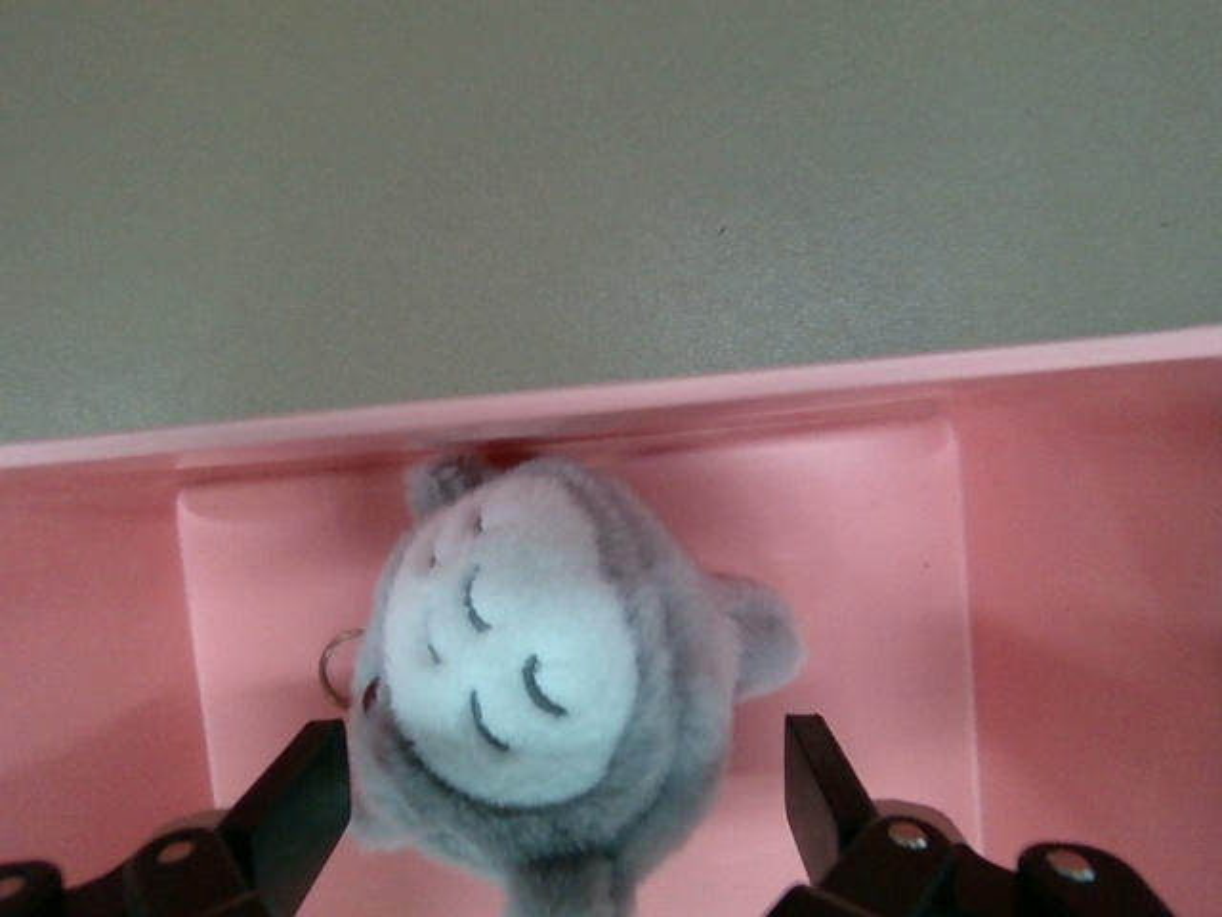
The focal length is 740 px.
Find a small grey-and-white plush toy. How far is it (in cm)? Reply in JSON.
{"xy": [554, 667], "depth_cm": 13.3}
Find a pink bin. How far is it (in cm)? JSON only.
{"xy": [986, 530], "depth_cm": 18.5}
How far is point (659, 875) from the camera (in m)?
0.209
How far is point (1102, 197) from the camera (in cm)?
19.1
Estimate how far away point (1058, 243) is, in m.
0.192
